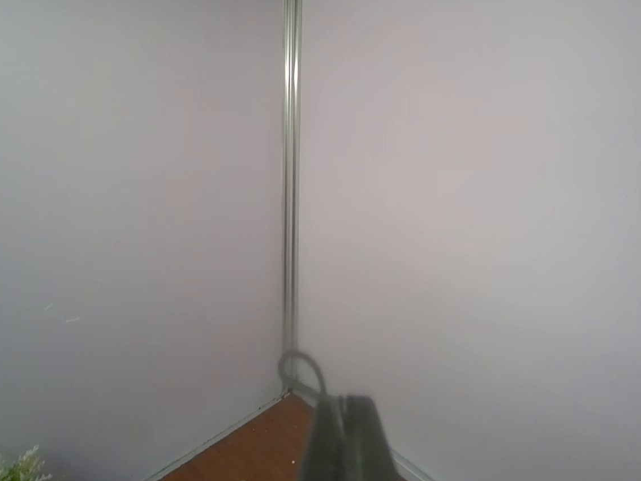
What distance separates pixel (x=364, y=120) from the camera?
73.4 cm.
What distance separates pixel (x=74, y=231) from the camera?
64.4 cm.
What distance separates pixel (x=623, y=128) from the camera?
46.7 cm.
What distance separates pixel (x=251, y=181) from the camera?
86.8 cm.
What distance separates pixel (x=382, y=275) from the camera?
77.2 cm.
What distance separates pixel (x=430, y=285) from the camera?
70.3 cm.
